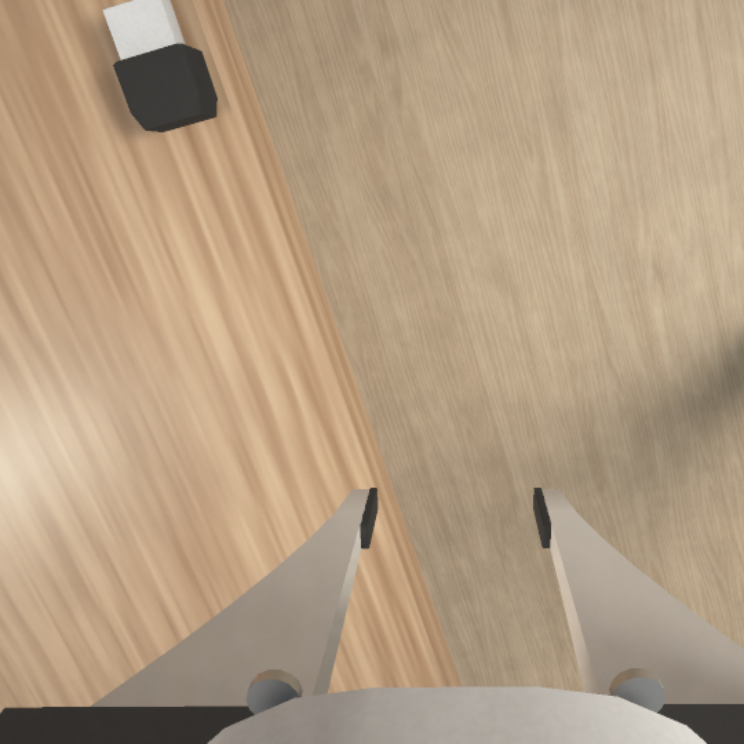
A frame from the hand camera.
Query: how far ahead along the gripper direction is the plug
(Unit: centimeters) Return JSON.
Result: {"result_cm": 11.2}
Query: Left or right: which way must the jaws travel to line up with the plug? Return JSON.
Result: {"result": "left"}
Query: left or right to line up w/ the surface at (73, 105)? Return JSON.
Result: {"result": "left"}
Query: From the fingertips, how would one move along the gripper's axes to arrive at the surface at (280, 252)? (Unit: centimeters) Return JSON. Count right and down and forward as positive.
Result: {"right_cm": -6.6, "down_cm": -3.4, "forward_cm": 12.9}
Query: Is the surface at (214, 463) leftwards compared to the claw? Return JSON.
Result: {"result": true}
